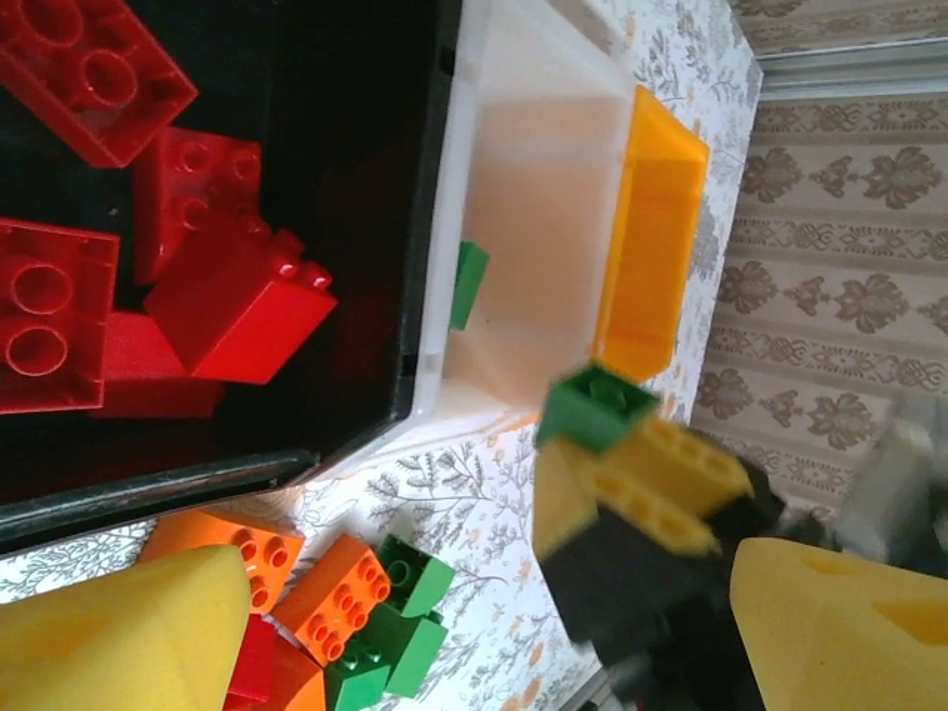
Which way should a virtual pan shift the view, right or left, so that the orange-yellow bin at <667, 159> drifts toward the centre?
Right

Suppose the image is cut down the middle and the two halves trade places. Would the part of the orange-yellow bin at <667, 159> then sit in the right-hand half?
No

